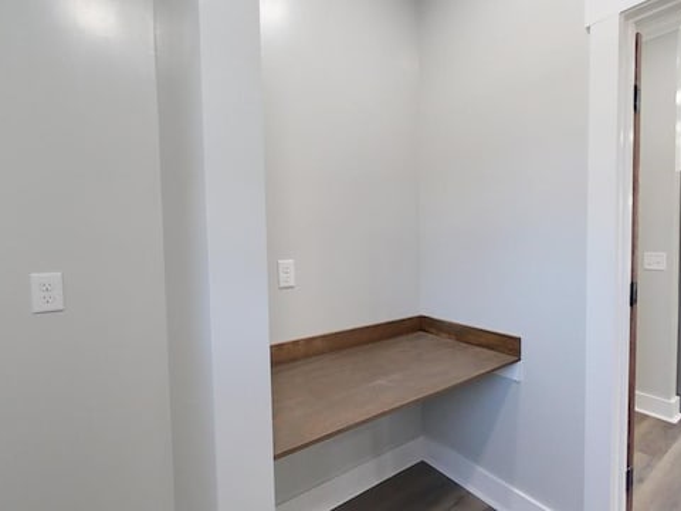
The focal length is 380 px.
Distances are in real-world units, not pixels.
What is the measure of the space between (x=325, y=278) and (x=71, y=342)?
1.03 m

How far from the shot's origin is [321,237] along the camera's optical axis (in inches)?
74.3

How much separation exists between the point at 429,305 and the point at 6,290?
1.86 m

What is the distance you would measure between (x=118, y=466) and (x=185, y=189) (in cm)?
102

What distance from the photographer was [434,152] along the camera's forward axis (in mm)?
2149

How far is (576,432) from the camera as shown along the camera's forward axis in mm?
1536

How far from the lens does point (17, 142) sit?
3.91 feet

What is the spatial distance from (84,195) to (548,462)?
2109mm

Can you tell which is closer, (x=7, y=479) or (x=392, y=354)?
(x=7, y=479)

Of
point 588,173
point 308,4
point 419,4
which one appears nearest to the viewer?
point 588,173

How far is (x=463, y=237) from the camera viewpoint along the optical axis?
6.56ft

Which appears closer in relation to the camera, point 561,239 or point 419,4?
point 561,239

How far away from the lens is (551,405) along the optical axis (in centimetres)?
163

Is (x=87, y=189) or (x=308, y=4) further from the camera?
(x=308, y=4)

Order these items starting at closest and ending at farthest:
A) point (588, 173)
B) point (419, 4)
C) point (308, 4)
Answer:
point (588, 173) → point (308, 4) → point (419, 4)

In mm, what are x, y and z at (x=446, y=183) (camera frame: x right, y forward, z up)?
(588, 2086, 395)

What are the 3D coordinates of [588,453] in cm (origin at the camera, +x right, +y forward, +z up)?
(99, 148, -79)

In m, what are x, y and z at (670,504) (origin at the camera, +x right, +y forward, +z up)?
(1.67, 1.85, -1.26)

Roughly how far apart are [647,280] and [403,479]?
231cm

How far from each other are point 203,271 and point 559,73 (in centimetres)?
160

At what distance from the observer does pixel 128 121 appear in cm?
135

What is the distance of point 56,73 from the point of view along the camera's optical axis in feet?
4.04

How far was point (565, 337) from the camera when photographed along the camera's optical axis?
1.56 meters
